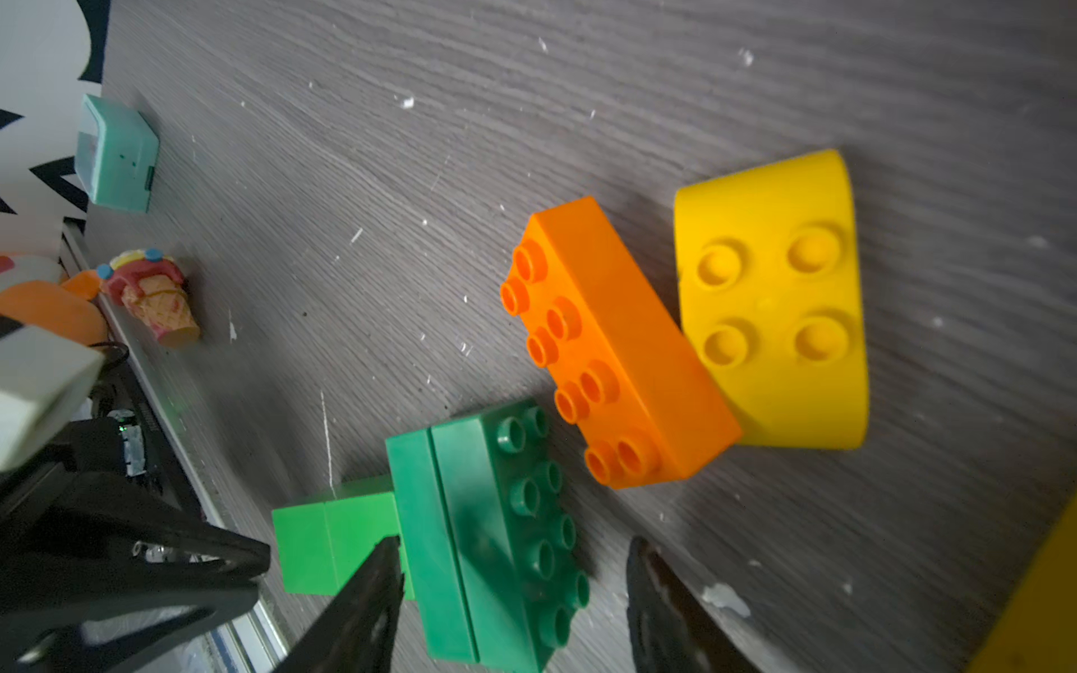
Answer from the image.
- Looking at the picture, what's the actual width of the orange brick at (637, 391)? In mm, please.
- 34 mm, roughly.
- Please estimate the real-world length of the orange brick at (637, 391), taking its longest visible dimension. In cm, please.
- Looks like 6.3 cm.
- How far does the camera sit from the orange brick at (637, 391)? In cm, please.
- It's 7.9 cm away.
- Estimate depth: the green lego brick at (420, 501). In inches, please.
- It's roughly 4.4 in from the lens.
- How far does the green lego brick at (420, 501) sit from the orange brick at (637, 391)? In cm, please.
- Best guess: 7.3 cm.
